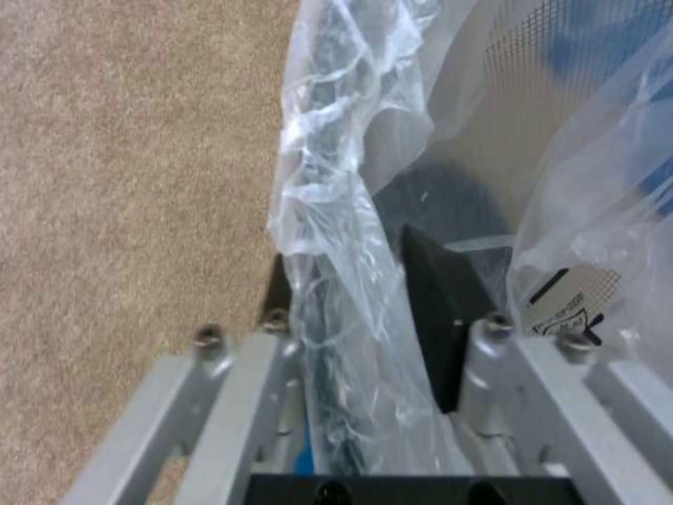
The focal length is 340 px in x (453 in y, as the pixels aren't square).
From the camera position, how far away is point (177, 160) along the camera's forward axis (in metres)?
0.351

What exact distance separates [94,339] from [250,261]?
0.160m

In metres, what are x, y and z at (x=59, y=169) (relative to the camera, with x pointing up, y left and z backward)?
(0.065, 0.280, -0.343)

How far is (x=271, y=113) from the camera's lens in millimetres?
363

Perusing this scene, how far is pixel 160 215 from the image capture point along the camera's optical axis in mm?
345

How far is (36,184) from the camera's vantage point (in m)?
0.340

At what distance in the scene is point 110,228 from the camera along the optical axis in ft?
1.115

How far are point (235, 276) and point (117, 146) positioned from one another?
159 millimetres

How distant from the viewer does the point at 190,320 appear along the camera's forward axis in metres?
0.337

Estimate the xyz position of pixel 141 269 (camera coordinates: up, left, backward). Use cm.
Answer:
(-1.1, 19.4, -33.8)

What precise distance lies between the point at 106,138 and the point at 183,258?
125 mm

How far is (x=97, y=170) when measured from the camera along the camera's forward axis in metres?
0.345

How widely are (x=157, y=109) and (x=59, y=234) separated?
0.134 meters

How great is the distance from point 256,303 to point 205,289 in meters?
0.052

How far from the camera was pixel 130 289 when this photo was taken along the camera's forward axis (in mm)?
336

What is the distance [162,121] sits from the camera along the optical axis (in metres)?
0.354

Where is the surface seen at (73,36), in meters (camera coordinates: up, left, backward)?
(0.174, 0.278, -0.358)

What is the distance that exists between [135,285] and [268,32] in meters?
0.243
